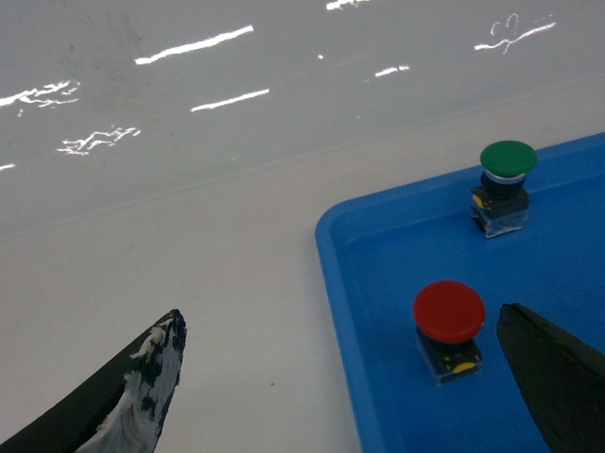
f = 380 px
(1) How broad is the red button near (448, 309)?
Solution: ~3.7 cm
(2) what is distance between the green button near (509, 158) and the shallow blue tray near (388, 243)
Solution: ~12.0 cm
